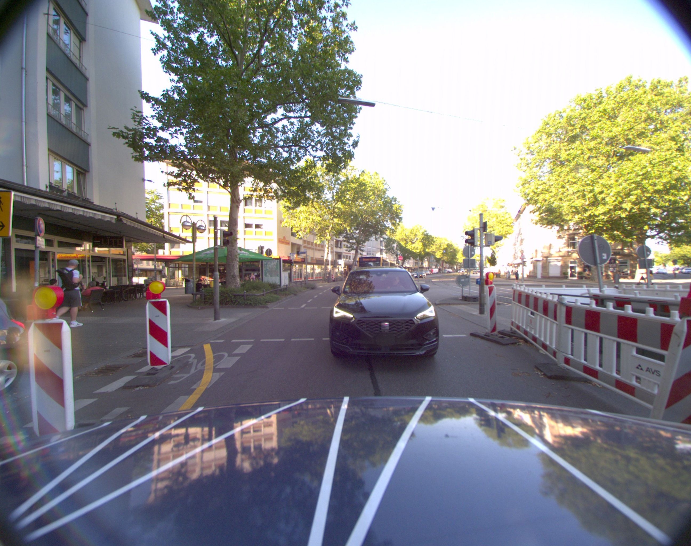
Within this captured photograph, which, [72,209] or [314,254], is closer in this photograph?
[72,209]

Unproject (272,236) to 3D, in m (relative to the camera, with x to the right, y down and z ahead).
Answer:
(-9.95, -5.14, 32.25)

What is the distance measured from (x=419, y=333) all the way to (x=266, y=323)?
583cm

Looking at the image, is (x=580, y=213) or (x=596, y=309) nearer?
(x=596, y=309)

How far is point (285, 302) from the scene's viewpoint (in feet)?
42.6

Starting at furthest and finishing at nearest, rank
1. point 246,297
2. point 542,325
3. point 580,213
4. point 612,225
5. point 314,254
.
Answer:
point 314,254 > point 612,225 > point 580,213 > point 246,297 > point 542,325

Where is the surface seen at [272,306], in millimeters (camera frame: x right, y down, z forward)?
(-3368, 1379, 11007)

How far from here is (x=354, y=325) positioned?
147 inches

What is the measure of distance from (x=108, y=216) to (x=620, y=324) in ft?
41.7

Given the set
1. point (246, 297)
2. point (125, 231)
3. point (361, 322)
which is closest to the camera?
point (361, 322)

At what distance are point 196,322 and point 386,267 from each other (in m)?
22.3

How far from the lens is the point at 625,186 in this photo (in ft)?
68.6

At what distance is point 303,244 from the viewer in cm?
4140

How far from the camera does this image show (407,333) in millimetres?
3521

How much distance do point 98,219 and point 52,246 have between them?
13.6 feet

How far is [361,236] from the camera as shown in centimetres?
5028

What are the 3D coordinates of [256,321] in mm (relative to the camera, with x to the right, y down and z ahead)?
(-3119, 1573, 8414)

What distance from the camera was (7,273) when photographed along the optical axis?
8010 millimetres

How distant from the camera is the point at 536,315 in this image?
417 centimetres

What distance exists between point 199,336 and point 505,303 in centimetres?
749

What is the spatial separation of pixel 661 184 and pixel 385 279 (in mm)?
33294

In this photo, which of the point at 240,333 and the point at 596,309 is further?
the point at 240,333

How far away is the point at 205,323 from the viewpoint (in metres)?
8.09
